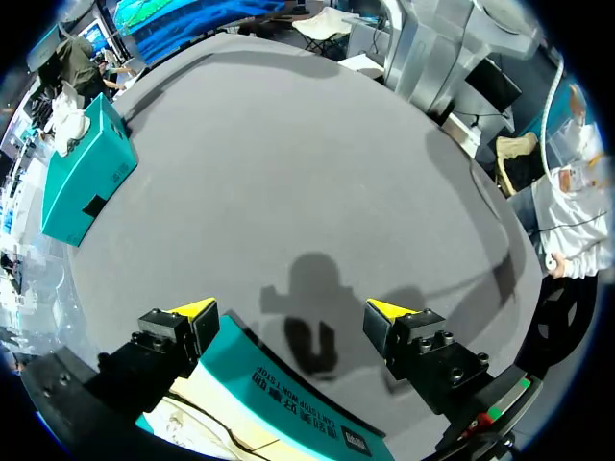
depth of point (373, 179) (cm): 33.1
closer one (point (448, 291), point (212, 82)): point (448, 291)
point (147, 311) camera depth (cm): 26.0
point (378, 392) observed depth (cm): 22.9
